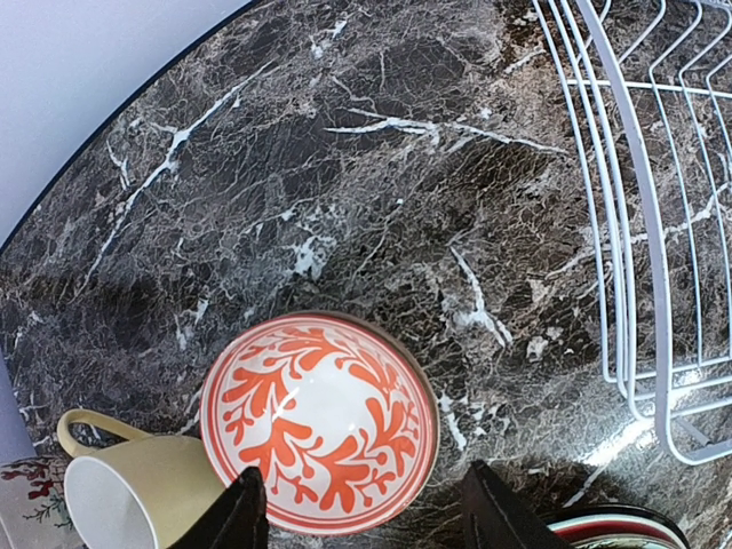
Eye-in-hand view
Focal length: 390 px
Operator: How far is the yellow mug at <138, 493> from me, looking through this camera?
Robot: Around 16.3 cm.
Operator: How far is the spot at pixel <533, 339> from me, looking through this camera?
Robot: Around 22.6 cm.
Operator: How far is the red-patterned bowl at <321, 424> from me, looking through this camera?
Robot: Around 21.9 cm.
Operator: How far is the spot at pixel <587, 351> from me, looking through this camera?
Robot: Around 21.8 cm.
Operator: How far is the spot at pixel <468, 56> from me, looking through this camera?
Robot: Around 25.3 cm.
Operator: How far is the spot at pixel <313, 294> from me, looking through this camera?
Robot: Around 25.8 cm.
